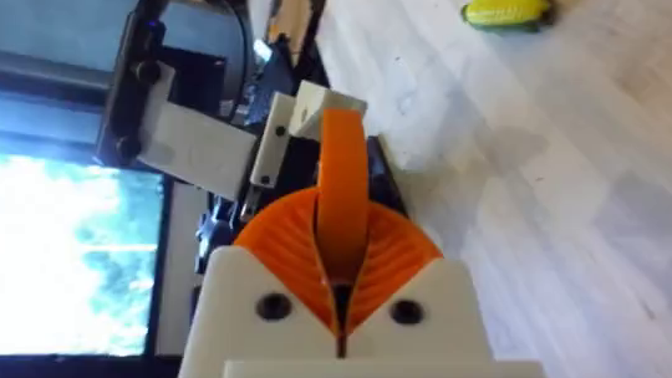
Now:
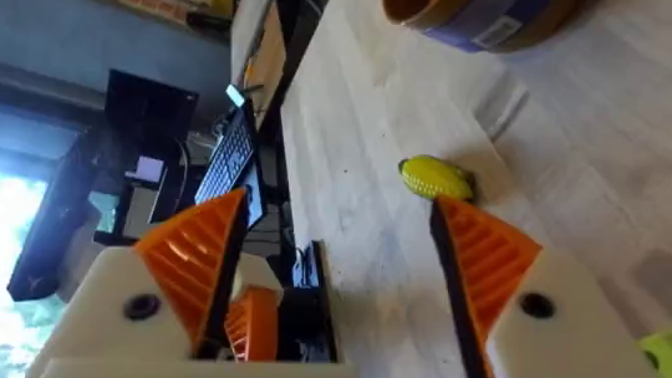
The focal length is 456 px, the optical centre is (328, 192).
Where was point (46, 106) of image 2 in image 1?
[80, 96]
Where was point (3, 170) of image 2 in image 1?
[51, 159]
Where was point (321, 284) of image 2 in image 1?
[386, 170]
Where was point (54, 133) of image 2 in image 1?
[88, 119]
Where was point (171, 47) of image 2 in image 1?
[191, 23]
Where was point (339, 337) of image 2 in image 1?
[412, 211]
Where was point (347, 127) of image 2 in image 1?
[393, 17]
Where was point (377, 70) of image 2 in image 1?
out of view
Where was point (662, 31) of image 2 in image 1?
out of view
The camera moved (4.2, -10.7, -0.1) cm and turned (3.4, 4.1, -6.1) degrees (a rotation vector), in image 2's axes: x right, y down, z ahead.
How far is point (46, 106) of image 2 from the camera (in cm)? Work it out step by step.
Match in image 1: (80, 96)
Lens distortion: small
Without the rotation = (80, 96) rotated by (-3.4, -4.1, 6.1) degrees = (50, 92)
Shift in y = 92 − 106 = -14 px
Pixels from centre = 92 − 192 = -100 px
Depth = (focal length × move down − pixels from centre × move ahead) / shift = (456 × (-10.7) − (-100) × (-0.1)) / (-14) = (-4879.2 − 10) / (-14) = -4889.2 / (-14) = 349.2 cm
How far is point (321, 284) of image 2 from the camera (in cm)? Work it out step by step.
Match in image 1: (386, 170)
Lens distortion: small
Without the rotation = (386, 170) rotated by (-3.4, -4.1, 6.1) degrees = (354, 202)
Shift in y = 202 − 284 = -82 px
Pixels from centre = 202 − 192 = 10 px
Depth = (focal length × move down − pixels from centre × move ahead) / shift = (456 × (-10.7) − 10 × (-0.1)) / (-82) = (-4879.2 − (-1)) / (-82) = -4878.2 / (-82) = 59.5 cm
